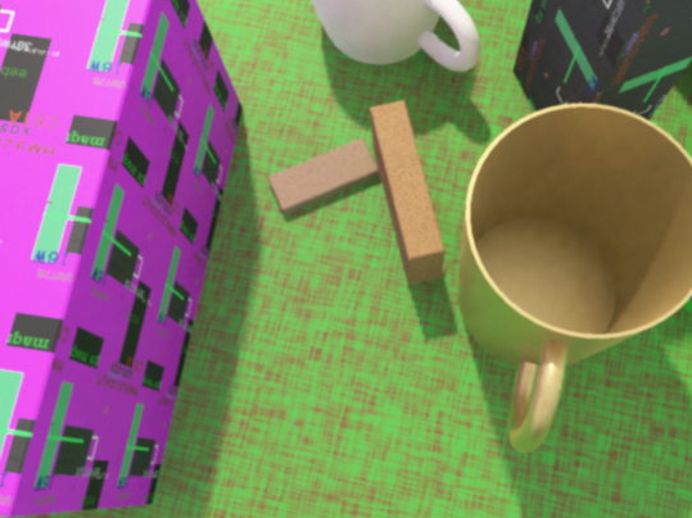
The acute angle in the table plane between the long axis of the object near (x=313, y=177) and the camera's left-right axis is 23 deg.
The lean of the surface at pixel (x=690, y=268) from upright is 2 deg.
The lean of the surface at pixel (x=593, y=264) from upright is 90 deg.
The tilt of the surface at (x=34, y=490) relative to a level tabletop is 90 deg.
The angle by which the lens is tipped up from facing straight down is 17 deg.
